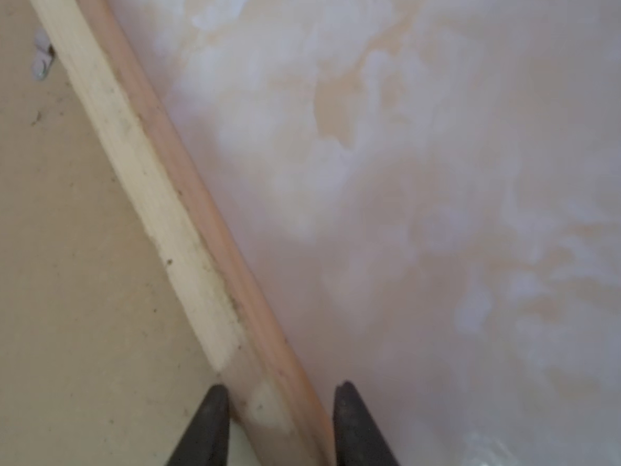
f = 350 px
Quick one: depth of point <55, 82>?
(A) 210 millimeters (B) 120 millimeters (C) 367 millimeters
B
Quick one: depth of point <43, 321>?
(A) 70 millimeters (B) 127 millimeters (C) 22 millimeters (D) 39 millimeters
B
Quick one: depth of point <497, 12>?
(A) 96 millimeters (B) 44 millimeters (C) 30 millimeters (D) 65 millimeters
A
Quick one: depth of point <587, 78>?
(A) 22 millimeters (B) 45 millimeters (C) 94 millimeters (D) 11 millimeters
C
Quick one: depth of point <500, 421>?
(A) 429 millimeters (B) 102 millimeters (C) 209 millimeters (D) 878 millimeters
B
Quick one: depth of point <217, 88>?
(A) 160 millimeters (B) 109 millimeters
B
